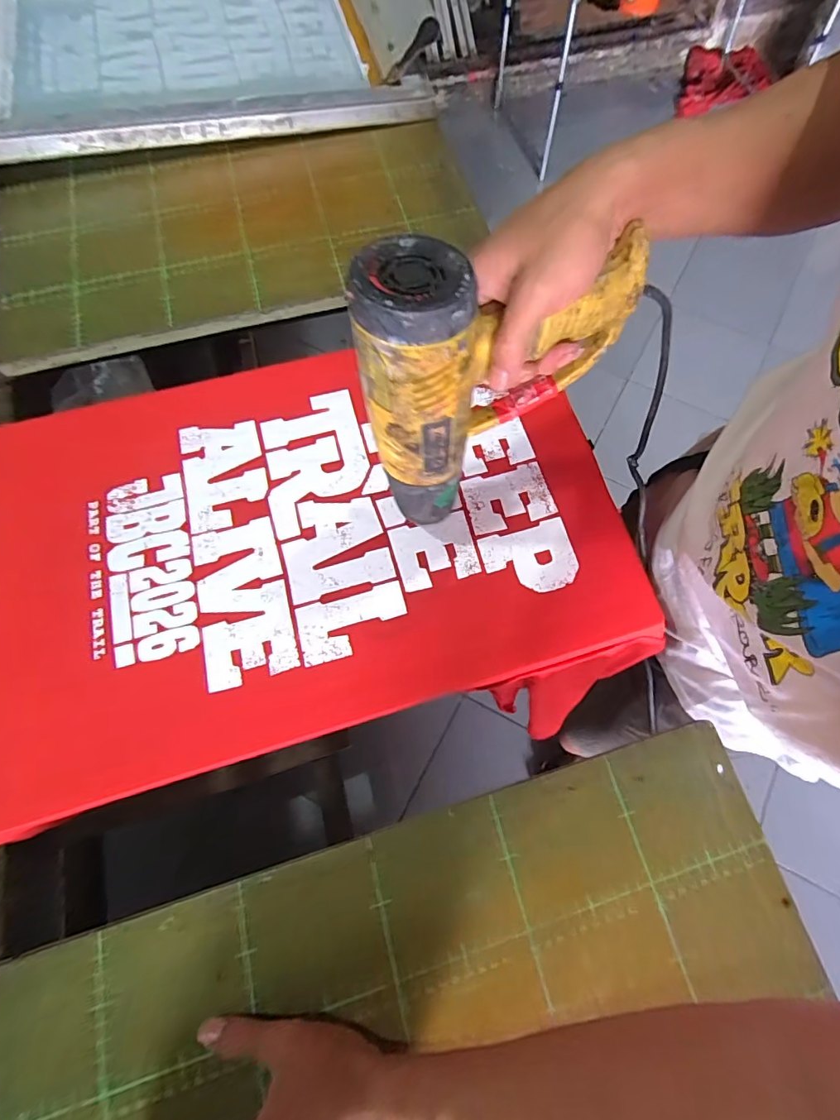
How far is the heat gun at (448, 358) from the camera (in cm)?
35.3
